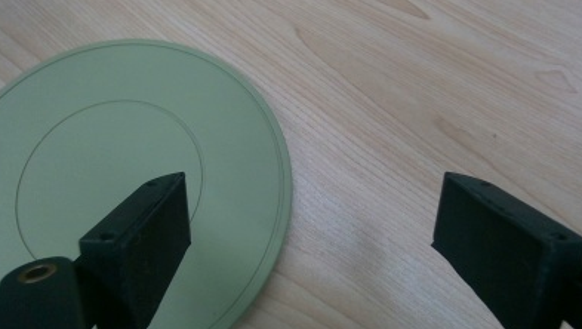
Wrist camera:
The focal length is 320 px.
**Question:** what is distance of the surface at (206, 273) to the camera
In cm, please. Leave out the unit.
**Answer:** 13.7

**Question:** Between the surface at (22, 245) and the surface at (495, 108), which is nearer the lens?
**Answer:** surface at (22, 245)

**Question:** Does the camera see the surface at (357, 267) at a greater distance than the surface at (141, 212)?
**Answer:** Yes.

**Question:** the camera and the surface at (359, 14) more than 30 cm apart?
**Answer:** No.

**Question:** Estimate the camera's range to the surface at (12, 12). In cm, please. Leave out the unit.
**Answer:** 18.9

